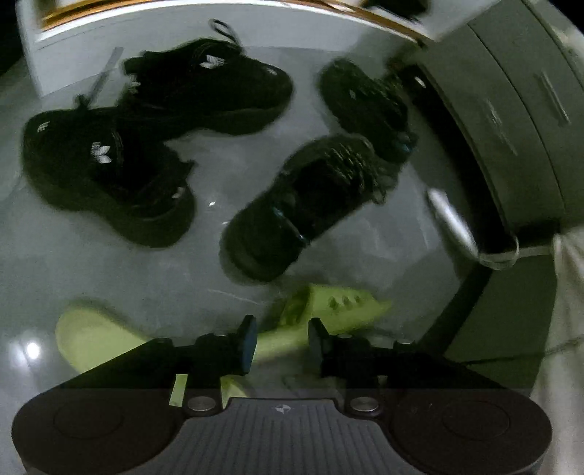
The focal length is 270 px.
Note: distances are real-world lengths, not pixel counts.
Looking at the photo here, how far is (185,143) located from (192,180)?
61 millimetres

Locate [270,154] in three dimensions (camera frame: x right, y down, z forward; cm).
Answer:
(-1.8, -17.2, 41.5)

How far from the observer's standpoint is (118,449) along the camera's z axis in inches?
1.56

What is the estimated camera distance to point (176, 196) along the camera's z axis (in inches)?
10.34

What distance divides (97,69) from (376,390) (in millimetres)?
478

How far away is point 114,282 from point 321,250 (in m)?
0.298

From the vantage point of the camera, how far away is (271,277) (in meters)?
0.352

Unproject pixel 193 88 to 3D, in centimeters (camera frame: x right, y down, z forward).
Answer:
(-10.5, -20.7, 26.8)

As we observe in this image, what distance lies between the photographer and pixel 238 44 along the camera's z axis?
1.196 feet

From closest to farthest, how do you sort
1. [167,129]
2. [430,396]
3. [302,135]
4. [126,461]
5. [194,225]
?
[126,461] → [430,396] → [167,129] → [194,225] → [302,135]

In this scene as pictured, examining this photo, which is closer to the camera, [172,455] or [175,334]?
[172,455]

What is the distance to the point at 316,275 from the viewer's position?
16.11 inches

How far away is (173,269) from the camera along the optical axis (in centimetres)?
33.2

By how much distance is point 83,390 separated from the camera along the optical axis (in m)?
0.056

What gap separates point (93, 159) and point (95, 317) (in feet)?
0.603

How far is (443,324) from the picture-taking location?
0.529 m

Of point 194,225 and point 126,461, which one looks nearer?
point 126,461

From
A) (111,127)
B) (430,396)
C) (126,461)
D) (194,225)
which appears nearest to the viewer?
(126,461)

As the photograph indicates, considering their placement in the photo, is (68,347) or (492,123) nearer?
(68,347)

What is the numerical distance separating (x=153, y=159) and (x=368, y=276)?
0.372 metres

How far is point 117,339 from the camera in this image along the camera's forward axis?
0.917 ft

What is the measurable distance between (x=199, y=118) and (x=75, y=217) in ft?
0.678

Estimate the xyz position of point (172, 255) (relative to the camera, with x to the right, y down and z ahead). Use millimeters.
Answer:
(-140, -10, 334)
